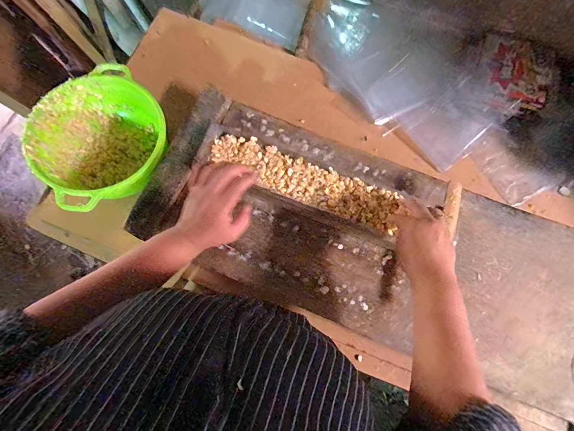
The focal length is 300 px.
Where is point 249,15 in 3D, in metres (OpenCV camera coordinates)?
(-0.083, -0.439, 0.665)

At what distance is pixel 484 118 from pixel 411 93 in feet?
0.497

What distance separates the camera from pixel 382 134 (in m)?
0.609

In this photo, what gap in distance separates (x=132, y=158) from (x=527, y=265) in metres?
0.714

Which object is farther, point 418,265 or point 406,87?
point 406,87

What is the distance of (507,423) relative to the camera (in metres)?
0.275

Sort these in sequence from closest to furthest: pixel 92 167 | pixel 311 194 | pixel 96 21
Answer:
pixel 311 194 → pixel 92 167 → pixel 96 21

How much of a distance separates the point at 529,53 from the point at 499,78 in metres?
0.079

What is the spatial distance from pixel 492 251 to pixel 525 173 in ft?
0.696

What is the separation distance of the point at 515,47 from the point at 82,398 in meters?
0.909

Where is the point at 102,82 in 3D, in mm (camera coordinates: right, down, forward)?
(-315, -226, 515)

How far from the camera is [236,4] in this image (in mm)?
668

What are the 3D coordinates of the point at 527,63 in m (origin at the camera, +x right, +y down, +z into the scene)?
(0.475, -0.300, 0.597)

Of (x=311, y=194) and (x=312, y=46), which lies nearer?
(x=311, y=194)

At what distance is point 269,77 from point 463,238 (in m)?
0.483

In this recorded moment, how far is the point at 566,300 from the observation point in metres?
0.487

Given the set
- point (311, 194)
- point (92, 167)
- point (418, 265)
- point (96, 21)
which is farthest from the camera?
point (96, 21)

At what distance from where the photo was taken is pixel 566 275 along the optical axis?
50.0 centimetres

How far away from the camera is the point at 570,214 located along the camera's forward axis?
585 millimetres

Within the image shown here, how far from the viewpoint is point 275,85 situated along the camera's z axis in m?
0.625

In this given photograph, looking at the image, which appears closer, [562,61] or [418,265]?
[418,265]

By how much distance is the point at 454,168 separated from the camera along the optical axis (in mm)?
602

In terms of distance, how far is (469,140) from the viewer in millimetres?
606
